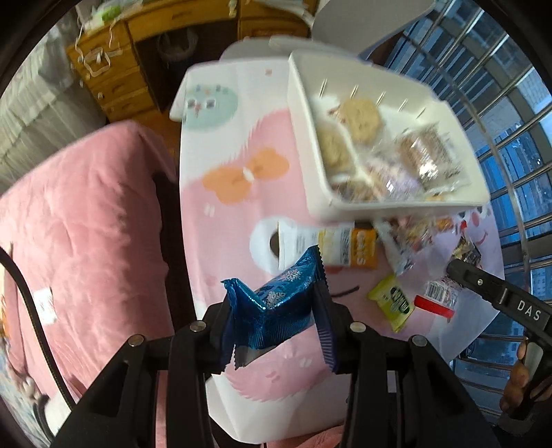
1. What's the depth of the point at [388, 230] in this frame?
25 centimeters
2. Camera distance of the point at [387, 399]?
4 centimeters
3. What's the z-distance of the point at [328, 91] from the camera?
30 centimeters
4. From the camera, how far is the point at [324, 240]?
23 centimeters
5. Checking: how far is the point at [441, 291] from my camera right now?
14 centimeters
6. Estimate how far from the lens the point at [211, 250] is.
24 centimeters
